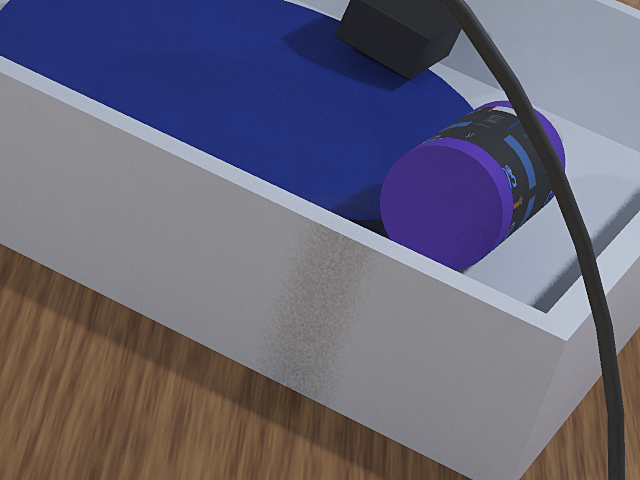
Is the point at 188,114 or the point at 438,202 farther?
the point at 188,114

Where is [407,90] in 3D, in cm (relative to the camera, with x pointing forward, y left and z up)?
(114.1, -4.7, 8.0)

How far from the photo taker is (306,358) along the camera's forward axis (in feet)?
2.858

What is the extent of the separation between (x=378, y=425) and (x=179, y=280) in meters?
0.102

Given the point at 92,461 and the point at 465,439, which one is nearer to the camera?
the point at 92,461

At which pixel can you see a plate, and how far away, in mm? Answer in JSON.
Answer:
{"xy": [241, 87], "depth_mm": 1113}

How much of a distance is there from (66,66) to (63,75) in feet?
0.040

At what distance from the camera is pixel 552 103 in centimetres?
121.0

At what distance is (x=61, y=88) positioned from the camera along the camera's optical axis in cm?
89.0

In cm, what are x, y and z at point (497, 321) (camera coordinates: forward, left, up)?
(82.9, -6.9, -3.2)

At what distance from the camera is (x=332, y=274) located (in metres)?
0.853

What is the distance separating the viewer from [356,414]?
2.854ft

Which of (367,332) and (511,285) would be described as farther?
(511,285)

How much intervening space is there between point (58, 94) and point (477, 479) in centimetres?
23.4

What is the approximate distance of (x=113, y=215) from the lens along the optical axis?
0.888 metres

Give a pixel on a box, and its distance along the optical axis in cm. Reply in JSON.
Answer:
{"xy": [400, 32], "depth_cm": 112.7}

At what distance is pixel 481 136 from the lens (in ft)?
3.098

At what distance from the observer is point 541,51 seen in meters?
1.203

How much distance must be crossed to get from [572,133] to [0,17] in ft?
1.096
